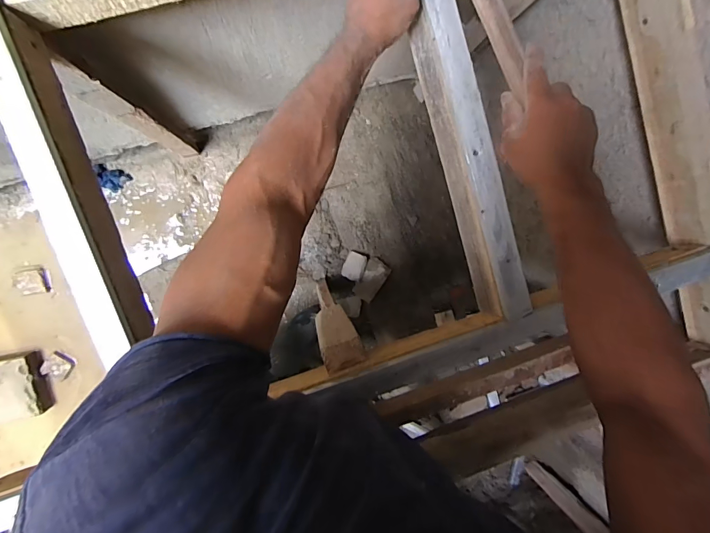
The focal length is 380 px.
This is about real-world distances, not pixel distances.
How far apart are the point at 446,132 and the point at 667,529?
443 mm

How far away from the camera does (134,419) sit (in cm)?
18.4

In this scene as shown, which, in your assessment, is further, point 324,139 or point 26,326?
point 26,326

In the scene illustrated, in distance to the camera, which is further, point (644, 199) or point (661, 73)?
point (644, 199)

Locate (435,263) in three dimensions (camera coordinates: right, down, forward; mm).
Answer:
(286, -10, 1364)

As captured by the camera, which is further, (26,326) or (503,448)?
(26,326)

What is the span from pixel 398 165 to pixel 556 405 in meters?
0.937

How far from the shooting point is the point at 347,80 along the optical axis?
1.363 ft

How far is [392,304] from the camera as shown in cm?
136.9

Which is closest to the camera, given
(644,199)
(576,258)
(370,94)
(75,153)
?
(576,258)

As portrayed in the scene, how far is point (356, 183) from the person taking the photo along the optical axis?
1323mm

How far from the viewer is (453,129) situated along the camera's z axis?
1.610 feet

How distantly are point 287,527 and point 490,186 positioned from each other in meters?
0.428

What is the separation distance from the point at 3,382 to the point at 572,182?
1.681 metres

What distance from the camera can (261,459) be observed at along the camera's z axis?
0.199 metres

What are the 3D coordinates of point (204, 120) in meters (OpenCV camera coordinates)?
(-0.424, -0.412, 1.083)

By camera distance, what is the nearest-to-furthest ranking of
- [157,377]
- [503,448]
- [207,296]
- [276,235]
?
[157,377] → [207,296] → [276,235] → [503,448]

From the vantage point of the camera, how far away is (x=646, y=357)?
33.0 centimetres

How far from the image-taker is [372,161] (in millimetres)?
1307

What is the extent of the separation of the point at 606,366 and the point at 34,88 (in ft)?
2.143

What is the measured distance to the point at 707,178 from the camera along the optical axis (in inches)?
21.72

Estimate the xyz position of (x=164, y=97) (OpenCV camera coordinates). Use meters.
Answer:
(-0.433, -0.384, 0.872)

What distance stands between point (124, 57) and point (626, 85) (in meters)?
0.872
